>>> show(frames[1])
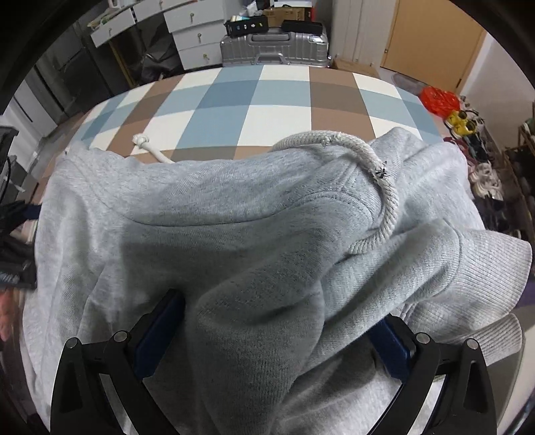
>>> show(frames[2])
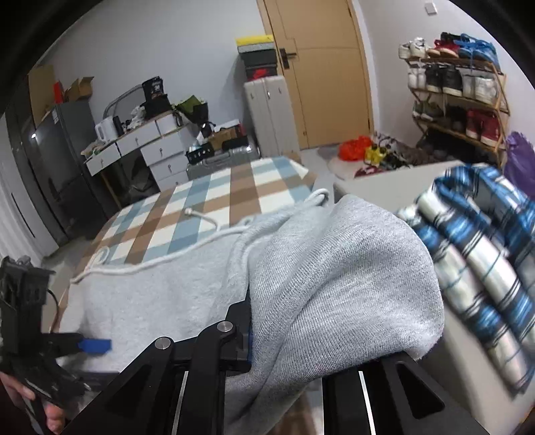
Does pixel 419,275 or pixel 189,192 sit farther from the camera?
pixel 189,192
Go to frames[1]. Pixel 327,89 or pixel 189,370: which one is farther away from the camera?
pixel 327,89
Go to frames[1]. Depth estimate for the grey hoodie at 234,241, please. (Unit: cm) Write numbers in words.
ten centimetres
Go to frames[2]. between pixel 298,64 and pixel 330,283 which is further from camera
pixel 298,64
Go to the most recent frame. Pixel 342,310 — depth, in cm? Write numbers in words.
seven centimetres
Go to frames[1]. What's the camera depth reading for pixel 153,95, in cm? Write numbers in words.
twenty centimetres
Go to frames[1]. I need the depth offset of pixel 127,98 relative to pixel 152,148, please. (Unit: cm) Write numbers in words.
six centimetres
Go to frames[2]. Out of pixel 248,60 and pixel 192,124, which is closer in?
pixel 248,60
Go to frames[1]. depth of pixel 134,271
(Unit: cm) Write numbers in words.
eleven centimetres
